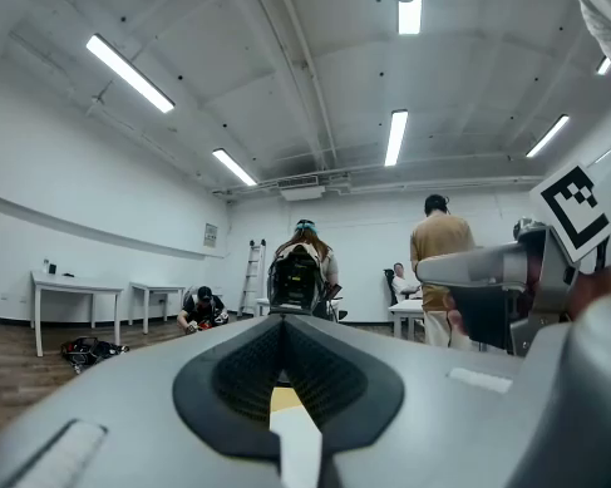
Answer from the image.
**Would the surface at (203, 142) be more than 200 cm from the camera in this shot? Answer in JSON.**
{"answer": true}

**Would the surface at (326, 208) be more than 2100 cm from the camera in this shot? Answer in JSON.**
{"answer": false}

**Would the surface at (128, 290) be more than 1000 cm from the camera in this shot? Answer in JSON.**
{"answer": false}

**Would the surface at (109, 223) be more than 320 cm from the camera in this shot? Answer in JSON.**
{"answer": true}

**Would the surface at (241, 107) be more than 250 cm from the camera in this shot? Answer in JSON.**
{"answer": true}

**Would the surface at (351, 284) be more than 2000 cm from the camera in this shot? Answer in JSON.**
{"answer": false}

